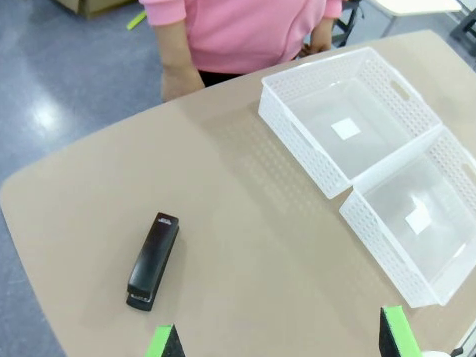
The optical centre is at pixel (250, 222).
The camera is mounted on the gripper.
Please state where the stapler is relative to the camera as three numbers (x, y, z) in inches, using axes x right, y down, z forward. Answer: (-4.5, 1.7, 15.8)
